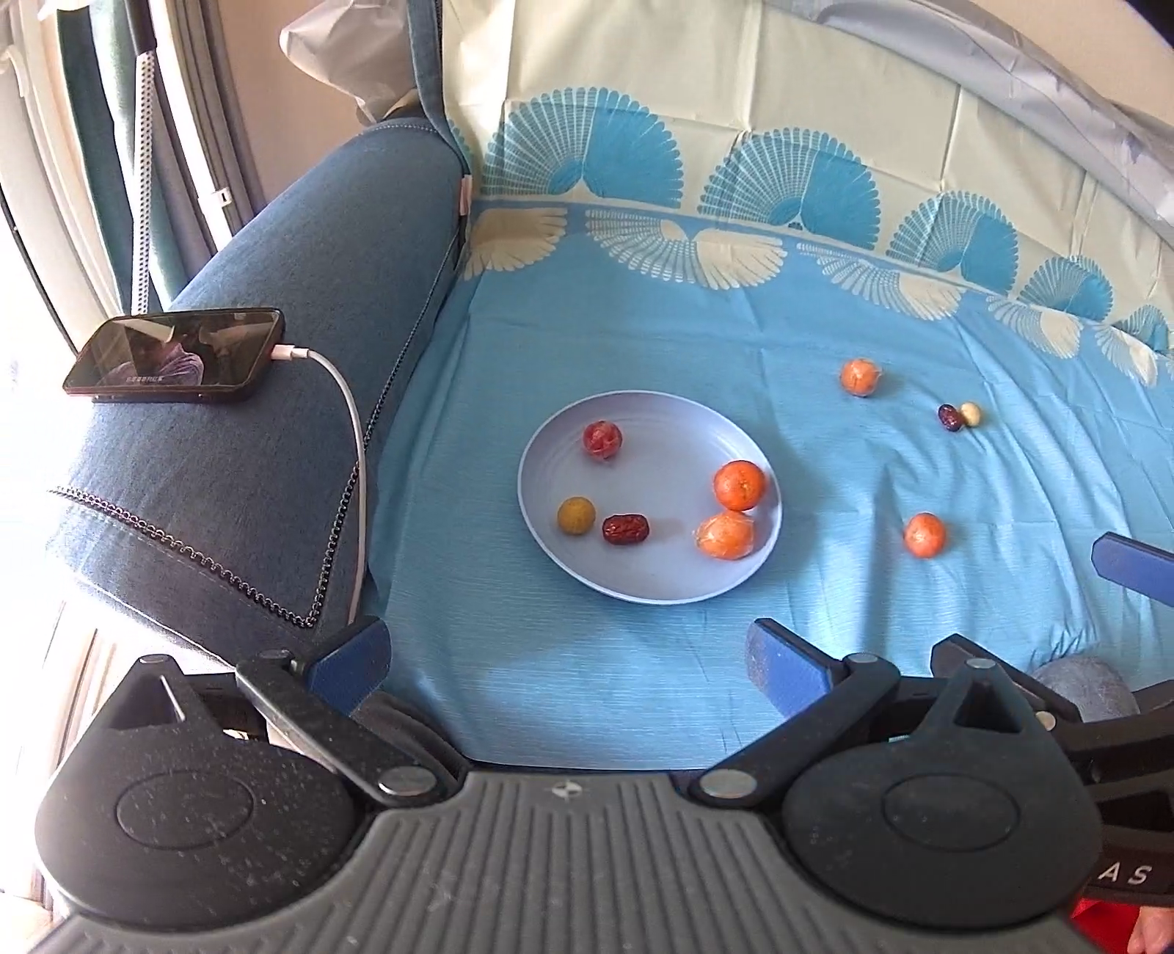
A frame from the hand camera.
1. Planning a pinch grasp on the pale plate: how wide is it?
About 19.2 cm.
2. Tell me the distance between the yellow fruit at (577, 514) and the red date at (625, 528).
About 3.4 cm.
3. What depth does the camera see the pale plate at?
About 42.8 cm.
